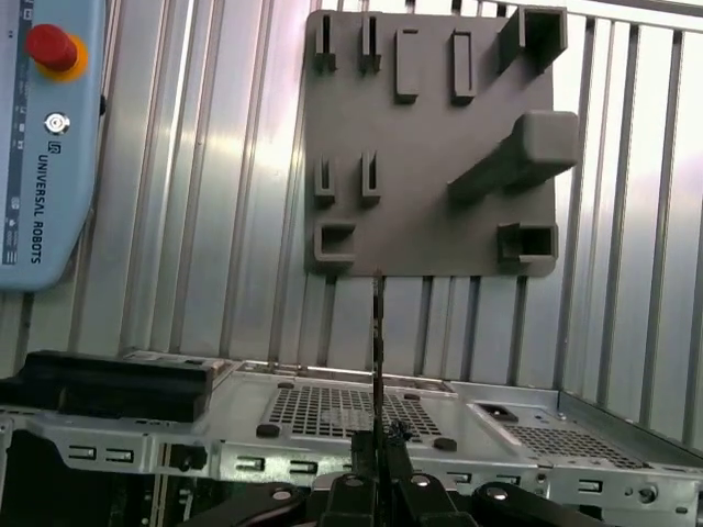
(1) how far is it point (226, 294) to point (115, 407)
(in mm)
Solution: 159 mm.
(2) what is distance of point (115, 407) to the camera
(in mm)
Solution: 195 mm.
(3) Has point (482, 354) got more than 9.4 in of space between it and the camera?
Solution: Yes.
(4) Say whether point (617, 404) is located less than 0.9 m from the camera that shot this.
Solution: Yes.
